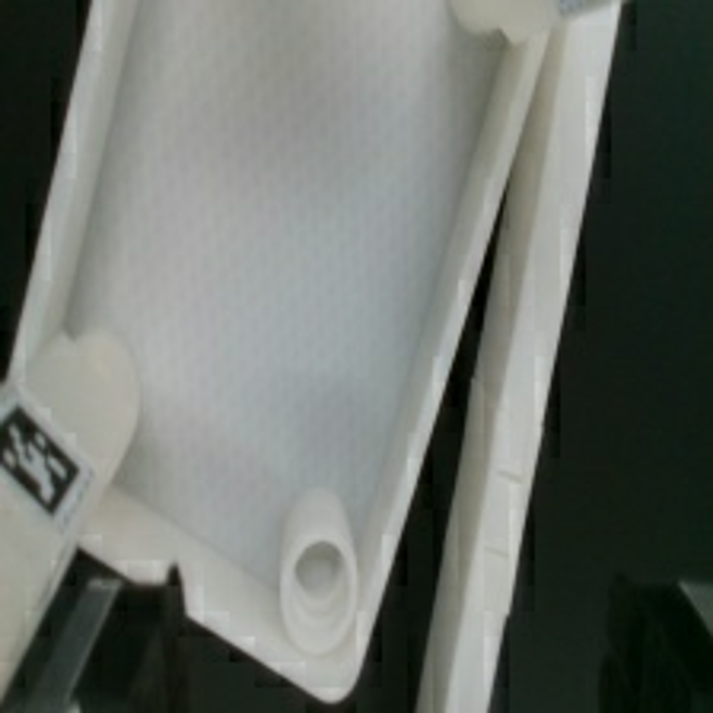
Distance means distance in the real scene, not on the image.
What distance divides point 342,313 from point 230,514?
0.072 metres

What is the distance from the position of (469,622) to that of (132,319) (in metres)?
0.163

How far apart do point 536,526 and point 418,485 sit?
0.208 ft

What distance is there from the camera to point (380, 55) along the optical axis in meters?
0.213

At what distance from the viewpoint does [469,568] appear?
22.2cm

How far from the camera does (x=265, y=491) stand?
0.229m

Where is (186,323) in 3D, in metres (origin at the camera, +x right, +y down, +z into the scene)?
(-0.075, -0.007, 0.215)

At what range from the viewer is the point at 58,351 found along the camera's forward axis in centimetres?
18.8

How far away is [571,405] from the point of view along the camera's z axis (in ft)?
0.820

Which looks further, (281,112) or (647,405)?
(647,405)

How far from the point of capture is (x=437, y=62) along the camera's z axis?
21.6 centimetres

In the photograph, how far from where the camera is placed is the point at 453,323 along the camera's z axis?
0.206m

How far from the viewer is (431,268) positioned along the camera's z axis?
0.228 metres

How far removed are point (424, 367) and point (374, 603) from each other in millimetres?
61

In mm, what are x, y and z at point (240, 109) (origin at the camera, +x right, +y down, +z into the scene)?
(-50, -56, 207)

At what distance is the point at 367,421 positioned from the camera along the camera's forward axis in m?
0.233

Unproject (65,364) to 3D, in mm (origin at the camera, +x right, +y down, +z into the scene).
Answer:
(-109, 3, 186)

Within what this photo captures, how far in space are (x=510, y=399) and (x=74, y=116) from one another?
0.179m

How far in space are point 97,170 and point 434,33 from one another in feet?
0.465

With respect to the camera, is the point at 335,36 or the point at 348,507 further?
the point at 348,507

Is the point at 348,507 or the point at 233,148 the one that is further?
the point at 348,507
